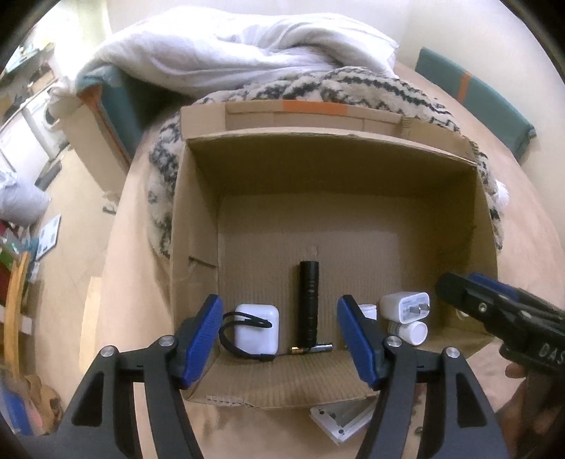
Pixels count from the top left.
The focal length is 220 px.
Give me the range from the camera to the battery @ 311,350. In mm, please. 199 mm
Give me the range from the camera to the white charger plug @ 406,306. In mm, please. 180 mm
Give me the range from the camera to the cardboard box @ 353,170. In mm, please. 189 mm
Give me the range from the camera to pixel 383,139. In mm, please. 144 mm
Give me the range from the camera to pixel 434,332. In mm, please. 199 mm
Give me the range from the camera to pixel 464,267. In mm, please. 179 mm
